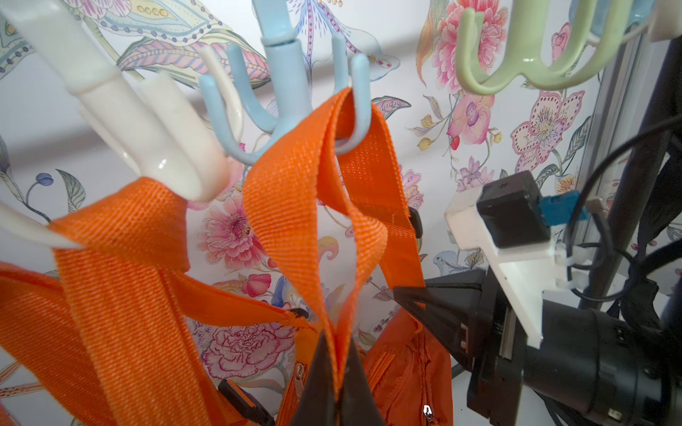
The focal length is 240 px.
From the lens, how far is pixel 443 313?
187 mm

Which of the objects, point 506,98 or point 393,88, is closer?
point 393,88

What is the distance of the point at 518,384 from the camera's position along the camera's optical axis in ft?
0.437

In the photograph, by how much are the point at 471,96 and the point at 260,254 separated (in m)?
0.395

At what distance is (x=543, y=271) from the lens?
13.9cm

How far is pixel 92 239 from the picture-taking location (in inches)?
3.11

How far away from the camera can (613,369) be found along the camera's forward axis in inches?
5.14

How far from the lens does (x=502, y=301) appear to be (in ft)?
0.551

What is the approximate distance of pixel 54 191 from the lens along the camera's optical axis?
0.240 meters

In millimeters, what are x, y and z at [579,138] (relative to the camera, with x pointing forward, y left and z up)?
(496, -504, 134)

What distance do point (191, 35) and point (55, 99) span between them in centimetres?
13.3

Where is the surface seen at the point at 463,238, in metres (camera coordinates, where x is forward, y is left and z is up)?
(0.141, -0.074, -0.017)

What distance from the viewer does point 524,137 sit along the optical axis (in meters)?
0.449

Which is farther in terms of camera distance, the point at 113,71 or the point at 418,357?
the point at 418,357

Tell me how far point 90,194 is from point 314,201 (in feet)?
1.014

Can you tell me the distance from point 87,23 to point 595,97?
2.517ft

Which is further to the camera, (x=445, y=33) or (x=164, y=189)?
(x=445, y=33)
